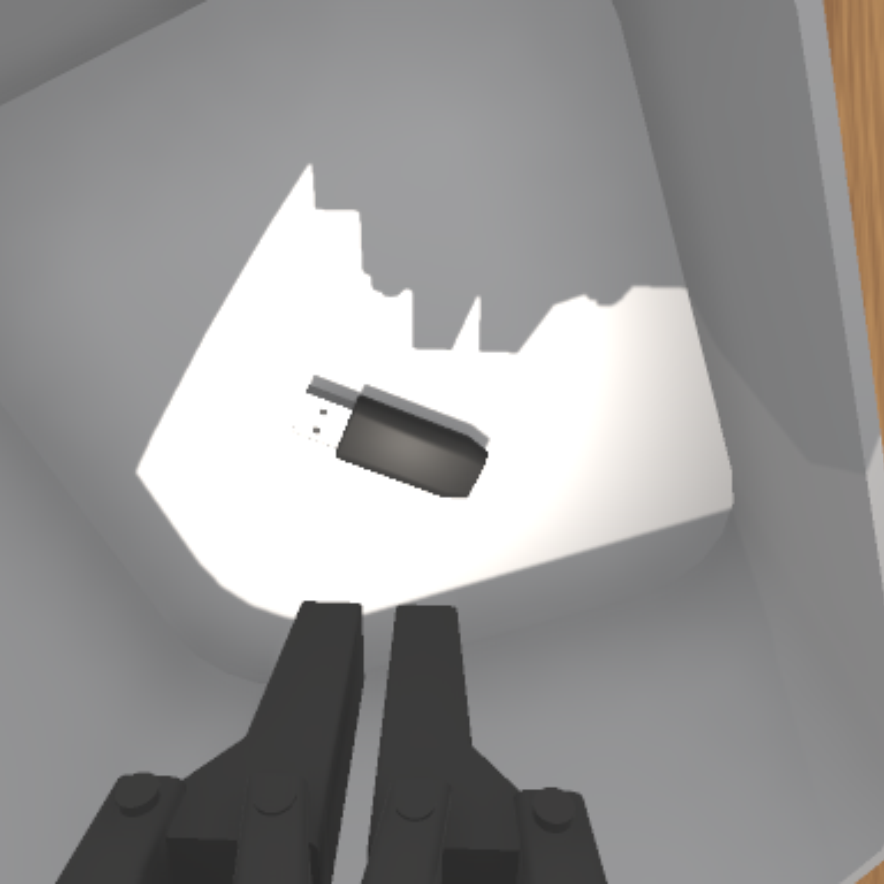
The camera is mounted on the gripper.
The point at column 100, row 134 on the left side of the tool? yes
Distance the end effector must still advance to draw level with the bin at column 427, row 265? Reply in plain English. Estimated 7.3 centimeters.
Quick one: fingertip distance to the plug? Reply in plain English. Around 6.7 centimeters to the plug.
